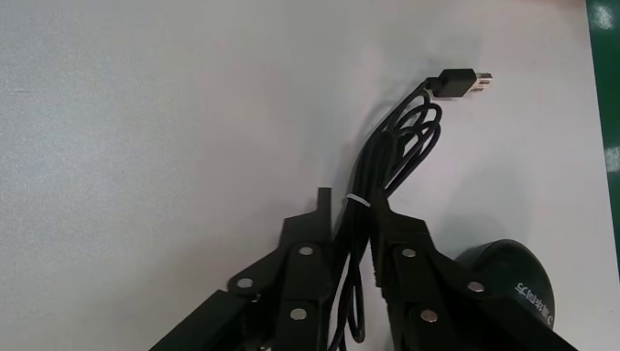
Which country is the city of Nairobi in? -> Kenya
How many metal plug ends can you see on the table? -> There is one metal plug end in view.
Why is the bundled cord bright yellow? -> The bundled cord is actually black, not yellow.
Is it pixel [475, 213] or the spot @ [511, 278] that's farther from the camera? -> pixel [475, 213]
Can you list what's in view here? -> Gripper jaws, a tied cable, a rounded dark object with pale writing, a pale tabletop, a green surface
